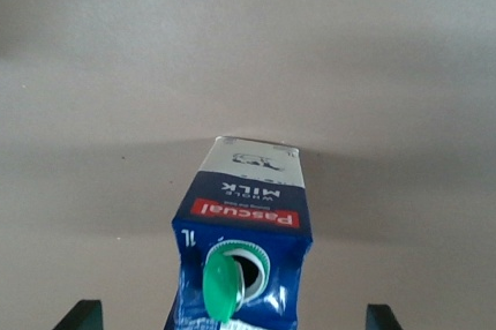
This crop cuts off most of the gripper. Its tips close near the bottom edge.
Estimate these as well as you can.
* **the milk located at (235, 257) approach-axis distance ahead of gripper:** 6 cm
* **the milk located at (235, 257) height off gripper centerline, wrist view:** up: 1 cm
